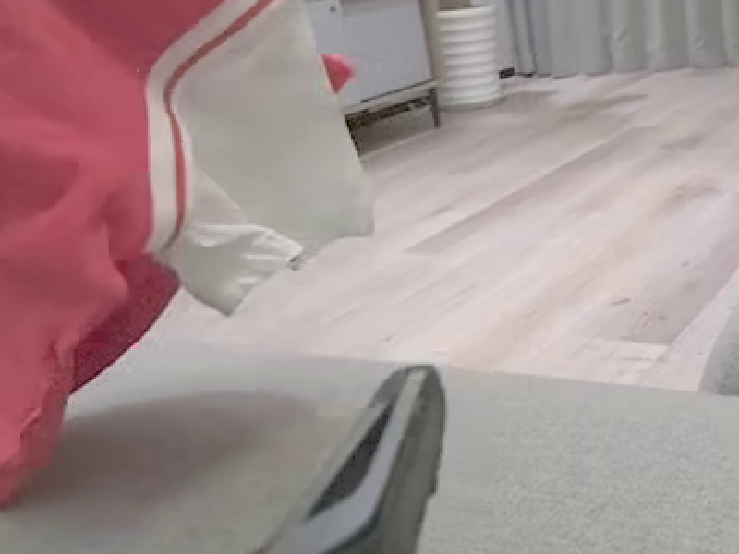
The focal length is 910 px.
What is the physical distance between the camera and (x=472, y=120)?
331.8 centimetres

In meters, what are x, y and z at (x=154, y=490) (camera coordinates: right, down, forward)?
(-0.087, 0.090, 0.411)

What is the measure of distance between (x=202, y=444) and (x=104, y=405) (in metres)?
0.095

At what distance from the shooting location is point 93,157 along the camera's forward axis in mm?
383

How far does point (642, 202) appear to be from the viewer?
200.9cm

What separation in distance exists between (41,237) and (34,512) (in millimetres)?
120

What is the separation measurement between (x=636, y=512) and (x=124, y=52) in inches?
10.67

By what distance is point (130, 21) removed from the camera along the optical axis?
15.80 inches

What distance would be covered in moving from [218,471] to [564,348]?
39.72 inches

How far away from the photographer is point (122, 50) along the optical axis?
1.322ft

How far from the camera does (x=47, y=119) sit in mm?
384

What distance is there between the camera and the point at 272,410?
0.471 metres

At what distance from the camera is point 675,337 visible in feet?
4.292

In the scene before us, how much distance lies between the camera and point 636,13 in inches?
148.58

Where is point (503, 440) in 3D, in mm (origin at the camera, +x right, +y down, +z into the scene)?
(56, 70, 387)

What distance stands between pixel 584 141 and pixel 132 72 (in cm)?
245.8

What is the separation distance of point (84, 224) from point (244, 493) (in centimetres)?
12.0

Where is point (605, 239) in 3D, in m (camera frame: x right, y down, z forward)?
(0.470, -0.079, 1.803)
